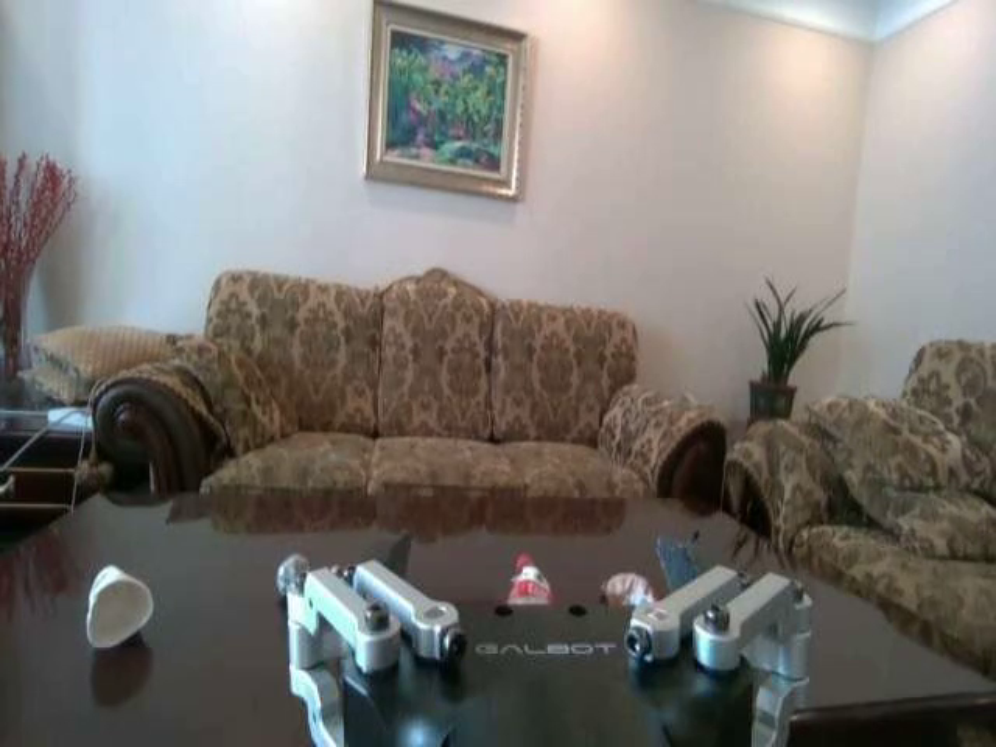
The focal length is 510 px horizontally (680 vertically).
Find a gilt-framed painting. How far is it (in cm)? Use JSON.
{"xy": [447, 77], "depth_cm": 261.9}
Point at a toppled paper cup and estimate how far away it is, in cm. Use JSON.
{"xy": [119, 610], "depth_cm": 72.9}
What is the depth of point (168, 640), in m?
0.752
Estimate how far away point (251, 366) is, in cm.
202.5
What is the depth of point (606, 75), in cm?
281.8
